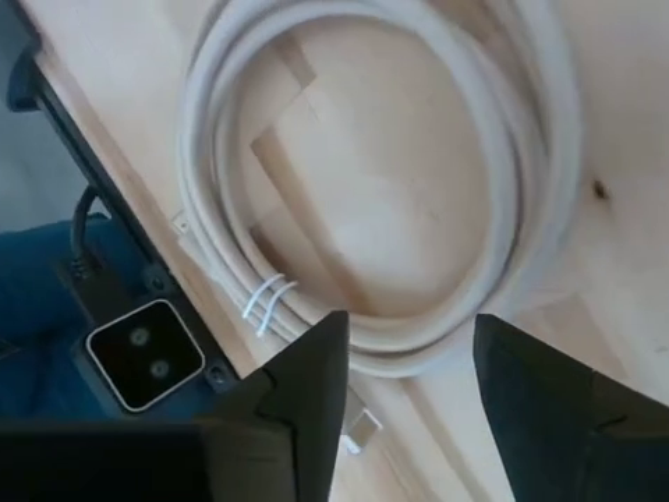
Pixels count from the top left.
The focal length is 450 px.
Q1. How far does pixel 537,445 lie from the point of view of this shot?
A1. Roughly 72 millimeters from the viewpoint.

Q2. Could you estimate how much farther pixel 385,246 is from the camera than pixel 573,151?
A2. It's 52 millimeters farther away.

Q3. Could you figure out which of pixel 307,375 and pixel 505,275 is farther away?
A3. Pixel 505,275 is the farther one.

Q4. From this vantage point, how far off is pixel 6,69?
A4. I'd say 265 millimeters.

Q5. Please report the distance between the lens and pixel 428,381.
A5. That's 186 millimeters.

